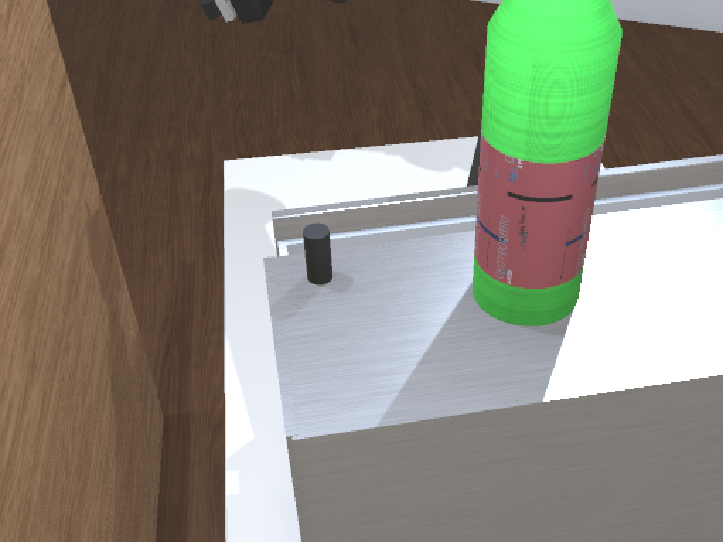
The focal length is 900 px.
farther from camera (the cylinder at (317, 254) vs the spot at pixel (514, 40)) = cylinder at (317, 254)
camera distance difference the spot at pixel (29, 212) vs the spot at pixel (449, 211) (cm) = 23
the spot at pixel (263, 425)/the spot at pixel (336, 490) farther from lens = spot at pixel (263, 425)
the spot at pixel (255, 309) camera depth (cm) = 123
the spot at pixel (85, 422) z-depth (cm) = 128
